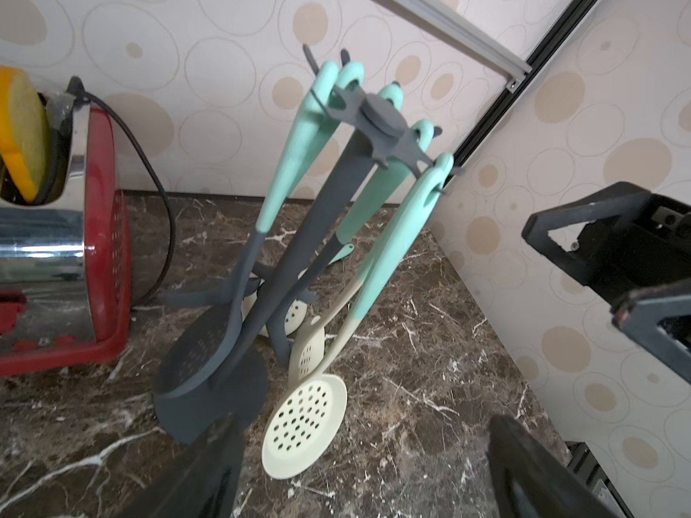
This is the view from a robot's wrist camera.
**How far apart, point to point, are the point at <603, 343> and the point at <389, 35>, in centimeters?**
Best guess: 74.9 cm.

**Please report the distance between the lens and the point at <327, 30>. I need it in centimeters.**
Maybe 49.3 cm.

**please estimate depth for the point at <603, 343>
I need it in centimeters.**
The depth is 63.4 cm.

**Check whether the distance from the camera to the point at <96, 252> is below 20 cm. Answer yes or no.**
no

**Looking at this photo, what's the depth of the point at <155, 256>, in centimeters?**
I'd estimate 49.3 cm.

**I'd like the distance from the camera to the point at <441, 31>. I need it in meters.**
Estimated at 0.550 m.

